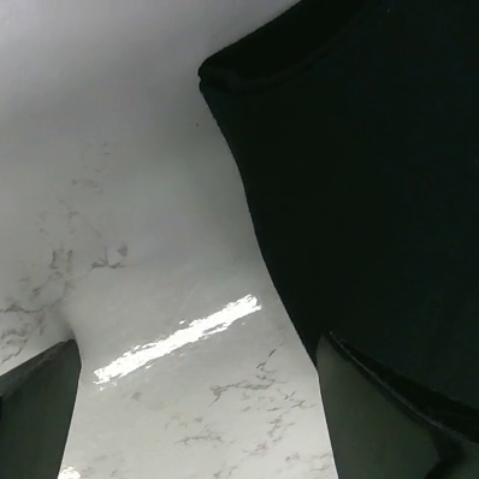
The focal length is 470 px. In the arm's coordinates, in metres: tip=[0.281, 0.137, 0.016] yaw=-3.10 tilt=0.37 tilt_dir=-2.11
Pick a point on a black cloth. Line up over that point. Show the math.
Black cloth: at (401, 132)
Where the gripper would land: (189, 333)
Gap right in the picture ≈ 0.058 m
Gap up in the picture ≈ 0.065 m
Picture right, in the arm's axes = (cos(yaw), sin(yaw)) = (cos(-3.10), sin(-3.10)) = (-0.999, -0.042)
Picture up, in the arm's axes = (-sin(yaw), cos(yaw)) = (0.042, -0.999)
Move = gap right * picture right + gap up * picture up = 0.058 * (-0.999, -0.042) + 0.065 * (0.042, -0.999) = (-0.055, -0.067) m
New position = tip + move = (0.281, 0.137) + (-0.055, -0.067) = (0.226, 0.070) m
Length of the move = sqrt((-0.055)^2 + (-0.067)^2) = 0.087 m
Already lined up (within 0.02 m)? 0.087 >= 0.02, so no
